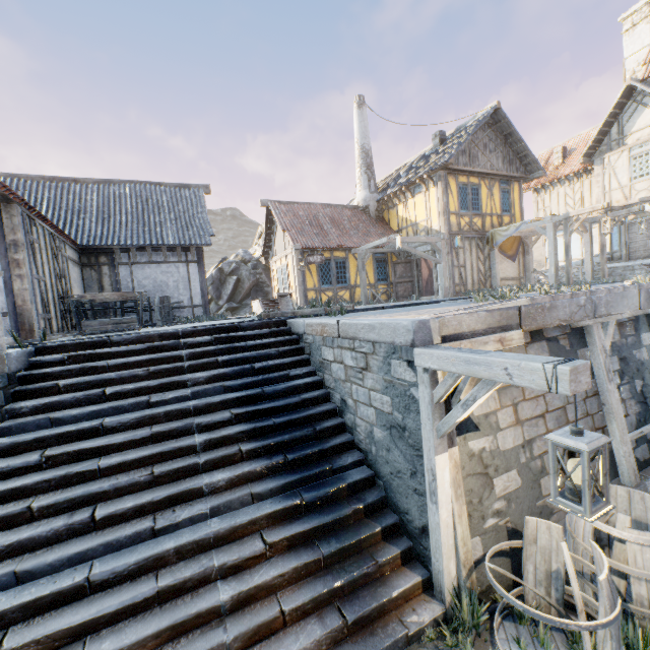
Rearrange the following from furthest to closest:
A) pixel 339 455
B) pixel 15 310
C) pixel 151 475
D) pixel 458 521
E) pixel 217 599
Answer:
pixel 15 310, pixel 339 455, pixel 151 475, pixel 458 521, pixel 217 599

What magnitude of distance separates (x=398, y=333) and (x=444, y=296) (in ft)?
41.7

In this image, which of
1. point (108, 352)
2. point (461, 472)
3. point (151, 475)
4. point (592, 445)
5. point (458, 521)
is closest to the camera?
point (592, 445)

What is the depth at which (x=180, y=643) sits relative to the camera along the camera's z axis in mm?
3010

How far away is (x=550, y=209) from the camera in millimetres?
22219

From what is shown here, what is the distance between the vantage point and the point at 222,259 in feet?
80.7

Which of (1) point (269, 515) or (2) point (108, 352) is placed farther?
(2) point (108, 352)

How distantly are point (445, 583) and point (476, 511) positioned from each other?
82cm

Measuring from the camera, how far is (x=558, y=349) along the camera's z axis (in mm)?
4863

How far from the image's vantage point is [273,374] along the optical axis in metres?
5.85

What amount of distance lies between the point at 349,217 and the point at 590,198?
15090 mm

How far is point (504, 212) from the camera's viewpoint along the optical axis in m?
17.0

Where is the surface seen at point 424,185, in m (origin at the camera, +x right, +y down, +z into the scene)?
(4.82, -6.80, 15.83)

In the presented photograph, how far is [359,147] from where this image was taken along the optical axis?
19.0m

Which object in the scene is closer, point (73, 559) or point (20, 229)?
point (73, 559)

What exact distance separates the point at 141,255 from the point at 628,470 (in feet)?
47.9

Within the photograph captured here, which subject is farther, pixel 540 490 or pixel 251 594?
pixel 540 490

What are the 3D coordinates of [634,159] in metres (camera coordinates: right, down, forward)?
(16.09, -8.59, 16.91)

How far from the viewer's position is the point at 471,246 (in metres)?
16.0

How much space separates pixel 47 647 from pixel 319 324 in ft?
15.1

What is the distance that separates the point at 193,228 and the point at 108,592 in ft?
39.6

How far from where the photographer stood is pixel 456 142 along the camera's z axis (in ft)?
50.0

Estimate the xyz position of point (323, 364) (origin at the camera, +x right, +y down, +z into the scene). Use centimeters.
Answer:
(-3, 69, 577)
